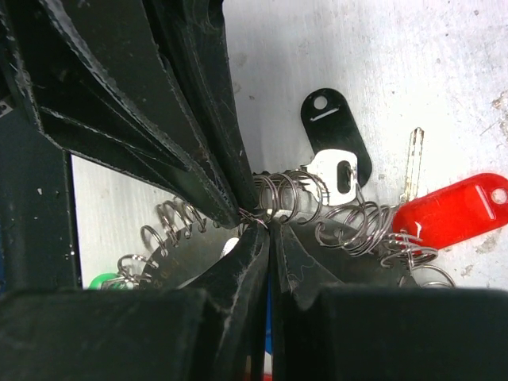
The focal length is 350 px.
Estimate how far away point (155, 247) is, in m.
0.185
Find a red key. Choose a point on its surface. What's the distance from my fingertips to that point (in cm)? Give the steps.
Where the fingertips would meet: pixel (269, 232), depth ~ 14.9 cm
Red key: pixel (467, 209), depth ~ 13.5 cm
Forward = object depth - fingertip depth = 13.5 - 14.9 = -1.4 cm
Right of the fingertips ~ 7.8 cm
Down from the fingertips ~ -1.0 cm
Straight-line distance = sqrt(forward**2 + right**2 + down**2) = sqrt((-1.4)**2 + 7.8**2 + (-1.0)**2) = 8.0 cm
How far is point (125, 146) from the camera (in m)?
0.126
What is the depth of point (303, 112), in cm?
16.1
